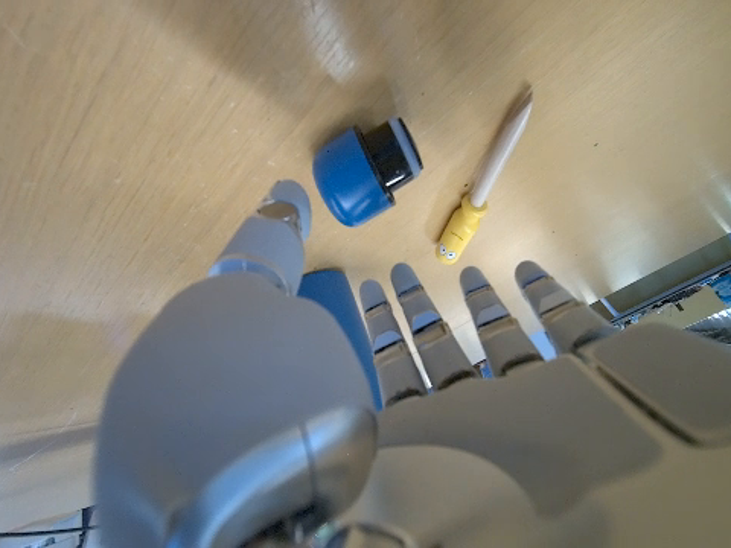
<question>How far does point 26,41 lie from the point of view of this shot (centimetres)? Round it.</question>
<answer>~11 cm</answer>
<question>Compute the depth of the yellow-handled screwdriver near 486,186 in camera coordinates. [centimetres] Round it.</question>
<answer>~26 cm</answer>
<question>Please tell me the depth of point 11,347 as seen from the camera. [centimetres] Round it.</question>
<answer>~24 cm</answer>
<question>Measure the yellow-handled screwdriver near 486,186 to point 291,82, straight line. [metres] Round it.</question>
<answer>~0.17 m</answer>
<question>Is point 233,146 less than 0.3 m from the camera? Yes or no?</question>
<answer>yes</answer>
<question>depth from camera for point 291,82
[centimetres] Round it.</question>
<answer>~16 cm</answer>
